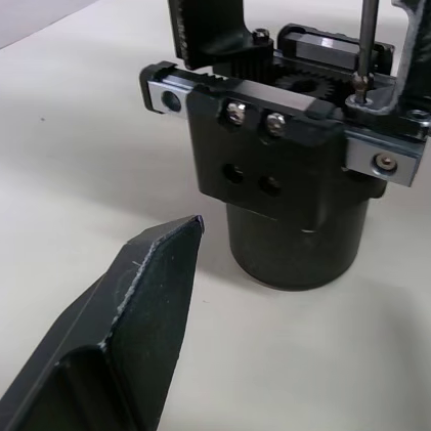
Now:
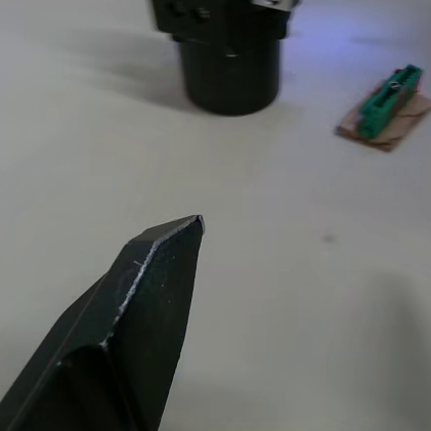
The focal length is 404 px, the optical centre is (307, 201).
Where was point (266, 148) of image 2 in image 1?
[346, 348]
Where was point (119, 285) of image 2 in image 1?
on the gripper
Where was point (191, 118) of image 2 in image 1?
[239, 292]
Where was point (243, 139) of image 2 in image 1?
[312, 331]
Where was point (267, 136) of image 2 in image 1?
[344, 324]
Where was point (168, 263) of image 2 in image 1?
on the gripper
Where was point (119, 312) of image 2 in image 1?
on the gripper
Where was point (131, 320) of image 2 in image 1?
on the gripper
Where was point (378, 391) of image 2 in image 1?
out of view
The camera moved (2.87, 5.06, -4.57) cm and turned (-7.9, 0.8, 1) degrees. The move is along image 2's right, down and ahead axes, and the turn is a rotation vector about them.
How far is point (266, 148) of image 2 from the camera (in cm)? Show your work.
In image 1: (346, 348)
Lens distortion: small
Without the rotation = (346, 348) rotated by (7.9, -0.8, -1) degrees = (341, 287)
Shift in y = 287 - 148 = 139 px
Pixels from centre = 287 - 201 = 86 px
Depth = (focal length * move down - pixels from centre * move ahead) / shift = (404 * 5.06 - 86 * (-4.57)) / 139 = (2044.24 - (-393.02)) / 139 = 2437.26 / 139 = 17.5 cm
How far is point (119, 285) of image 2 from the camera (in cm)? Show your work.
In image 1: it moves with the camera, so can't triangulate
Depth ≈ 6.7 cm
